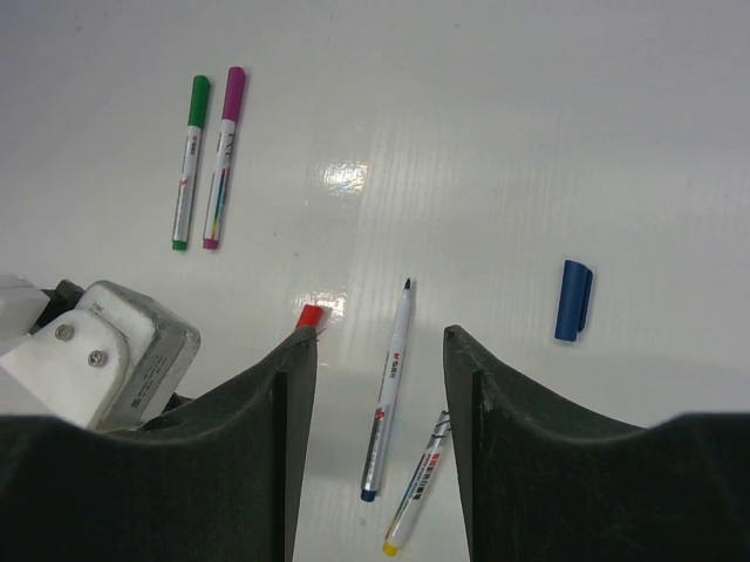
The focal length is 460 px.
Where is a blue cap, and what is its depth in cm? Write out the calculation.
Pixel: (577, 275)
Edge pixels: (568, 341), (579, 263)
Size in pixels = √((579 - 568)² + (341 - 263)²) = 79 px
Physical size ≈ 4.0 cm
Distance = focal length · physical size / size in pixels = 460 · 4.0 / 79 = 23.3 cm
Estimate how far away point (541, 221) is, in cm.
25.5
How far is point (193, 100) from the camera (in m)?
0.366
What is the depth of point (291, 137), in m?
0.332
